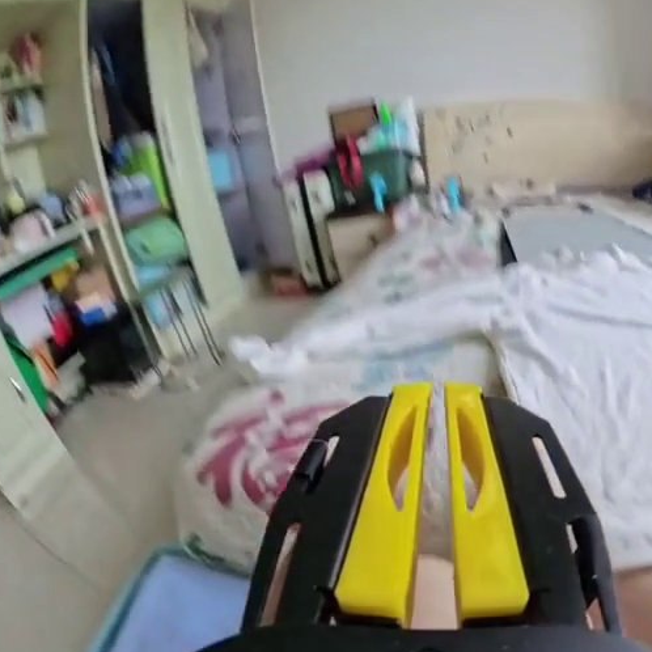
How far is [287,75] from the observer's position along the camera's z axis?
255.9cm

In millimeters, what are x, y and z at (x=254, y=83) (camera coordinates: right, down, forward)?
(-667, -1889, 2636)

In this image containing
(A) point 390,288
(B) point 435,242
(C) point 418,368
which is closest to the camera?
(C) point 418,368

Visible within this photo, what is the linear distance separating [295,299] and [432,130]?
155.2 cm

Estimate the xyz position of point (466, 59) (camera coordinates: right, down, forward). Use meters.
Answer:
(0.812, -1.882, 2.087)

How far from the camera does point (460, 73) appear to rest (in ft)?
7.056

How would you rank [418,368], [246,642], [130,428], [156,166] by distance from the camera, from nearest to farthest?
[246,642] → [418,368] → [130,428] → [156,166]

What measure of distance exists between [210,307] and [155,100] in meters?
1.492

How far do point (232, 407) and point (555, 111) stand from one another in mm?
2644

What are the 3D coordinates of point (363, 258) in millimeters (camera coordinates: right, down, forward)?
(226, -431, 2355)

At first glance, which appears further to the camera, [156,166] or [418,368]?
[156,166]

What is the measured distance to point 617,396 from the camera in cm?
35.3

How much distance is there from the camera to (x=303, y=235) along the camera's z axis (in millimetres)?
2636

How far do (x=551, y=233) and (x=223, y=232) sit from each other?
238.7cm

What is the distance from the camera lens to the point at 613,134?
181.1cm

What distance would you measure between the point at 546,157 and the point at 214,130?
8.152ft

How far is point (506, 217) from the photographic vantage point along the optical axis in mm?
1526

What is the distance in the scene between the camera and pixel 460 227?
5.027 ft

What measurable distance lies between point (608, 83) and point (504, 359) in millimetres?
2602

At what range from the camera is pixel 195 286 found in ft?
8.841

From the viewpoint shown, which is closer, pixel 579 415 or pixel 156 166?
pixel 579 415

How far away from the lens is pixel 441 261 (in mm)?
1119
